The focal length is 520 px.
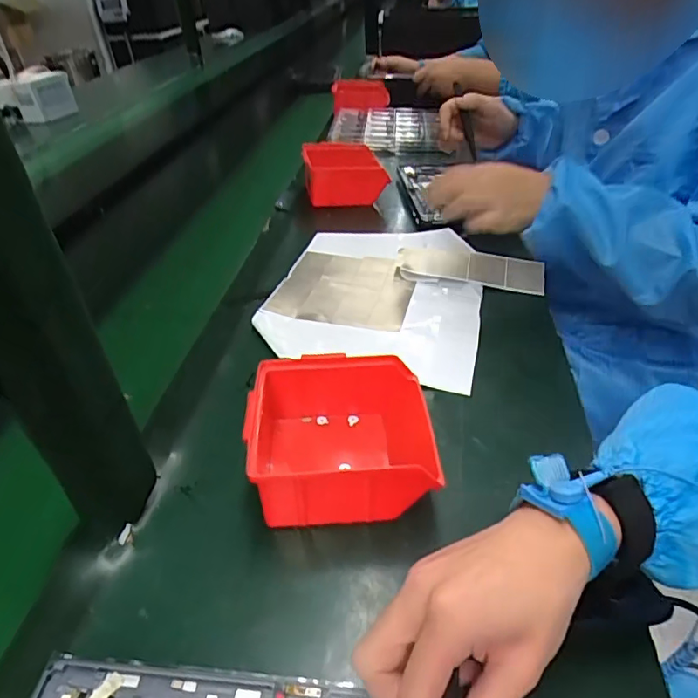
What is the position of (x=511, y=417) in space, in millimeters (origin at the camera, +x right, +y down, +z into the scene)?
(147, 62, 470)

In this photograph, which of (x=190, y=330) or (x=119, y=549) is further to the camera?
(x=190, y=330)

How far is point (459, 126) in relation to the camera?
2.296ft

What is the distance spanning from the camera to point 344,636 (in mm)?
321

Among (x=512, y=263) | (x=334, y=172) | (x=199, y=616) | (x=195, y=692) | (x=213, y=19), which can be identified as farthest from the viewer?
(x=213, y=19)

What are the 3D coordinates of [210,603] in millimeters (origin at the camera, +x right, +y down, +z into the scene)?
(-90, 165, 338)

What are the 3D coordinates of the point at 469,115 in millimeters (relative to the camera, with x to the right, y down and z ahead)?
(160, -308, 688)

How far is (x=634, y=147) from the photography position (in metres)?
0.657

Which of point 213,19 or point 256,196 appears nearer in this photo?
point 256,196

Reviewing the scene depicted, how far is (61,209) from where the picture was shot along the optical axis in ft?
4.023

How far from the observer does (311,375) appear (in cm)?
43.0

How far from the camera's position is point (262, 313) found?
57.0cm

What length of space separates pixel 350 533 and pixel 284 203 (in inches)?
22.14

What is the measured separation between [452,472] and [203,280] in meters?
0.876

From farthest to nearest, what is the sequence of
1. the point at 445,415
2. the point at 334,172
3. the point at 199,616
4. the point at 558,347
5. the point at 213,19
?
the point at 213,19 → the point at 334,172 → the point at 558,347 → the point at 445,415 → the point at 199,616

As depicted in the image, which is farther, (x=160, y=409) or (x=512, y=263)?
(x=512, y=263)

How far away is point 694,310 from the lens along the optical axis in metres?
0.566

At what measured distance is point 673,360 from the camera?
0.714 metres

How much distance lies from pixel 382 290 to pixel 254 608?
392 mm

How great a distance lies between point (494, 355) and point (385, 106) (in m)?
0.766

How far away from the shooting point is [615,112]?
694mm

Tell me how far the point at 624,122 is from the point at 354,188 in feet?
1.233

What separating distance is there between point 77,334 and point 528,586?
27.4 cm
